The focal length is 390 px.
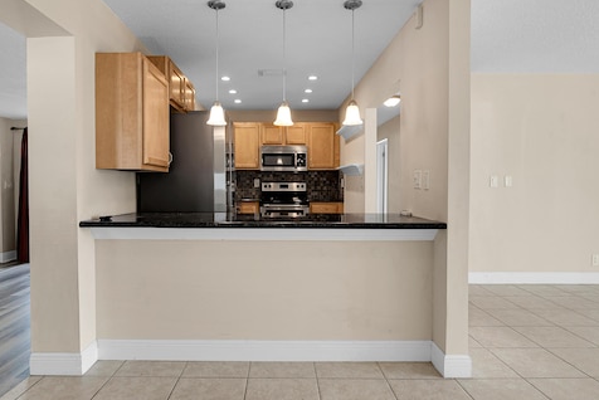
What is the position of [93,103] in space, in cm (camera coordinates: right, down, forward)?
(-132, -62, 243)

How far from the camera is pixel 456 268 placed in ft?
7.97

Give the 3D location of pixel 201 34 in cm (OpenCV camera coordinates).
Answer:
(-80, -135, 314)

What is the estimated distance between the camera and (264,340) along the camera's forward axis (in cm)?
256

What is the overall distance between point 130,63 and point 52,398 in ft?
6.60

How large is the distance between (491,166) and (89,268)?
4141mm

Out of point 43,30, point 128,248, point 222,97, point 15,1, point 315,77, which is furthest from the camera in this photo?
point 222,97

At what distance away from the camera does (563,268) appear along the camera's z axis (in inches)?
184

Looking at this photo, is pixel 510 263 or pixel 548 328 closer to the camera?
pixel 548 328

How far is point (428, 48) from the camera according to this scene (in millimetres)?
2665

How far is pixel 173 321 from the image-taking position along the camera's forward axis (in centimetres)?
253

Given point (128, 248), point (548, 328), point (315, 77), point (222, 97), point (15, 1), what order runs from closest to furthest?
1. point (15, 1)
2. point (128, 248)
3. point (548, 328)
4. point (315, 77)
5. point (222, 97)

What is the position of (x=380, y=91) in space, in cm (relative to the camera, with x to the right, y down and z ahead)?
(76, -103, 377)

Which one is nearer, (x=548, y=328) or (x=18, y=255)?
(x=548, y=328)

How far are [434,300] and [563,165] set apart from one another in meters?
3.04

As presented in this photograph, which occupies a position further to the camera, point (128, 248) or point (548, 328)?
point (548, 328)

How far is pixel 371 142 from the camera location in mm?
4374

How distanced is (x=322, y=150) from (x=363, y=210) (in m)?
1.81

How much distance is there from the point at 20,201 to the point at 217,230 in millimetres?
5197

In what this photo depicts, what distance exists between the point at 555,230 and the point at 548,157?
821mm

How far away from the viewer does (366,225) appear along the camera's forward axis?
242cm

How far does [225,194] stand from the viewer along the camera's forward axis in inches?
137

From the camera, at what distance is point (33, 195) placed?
7.34 feet
